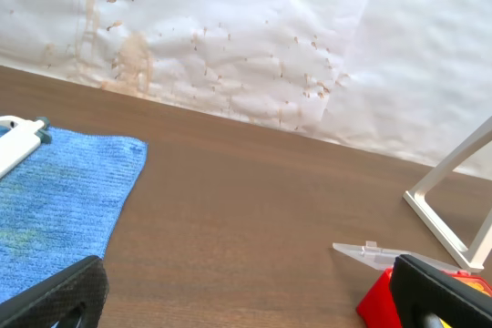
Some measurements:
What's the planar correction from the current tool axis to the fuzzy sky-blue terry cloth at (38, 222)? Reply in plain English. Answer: In the tool frame, pointing the fingers straight at the fuzzy sky-blue terry cloth at (38, 222) calls for a shift of 20.3 cm left and 9.9 cm down.
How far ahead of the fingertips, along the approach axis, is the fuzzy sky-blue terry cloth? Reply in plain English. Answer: The approach depth from the fingertips to the fuzzy sky-blue terry cloth is about 14.1 cm.
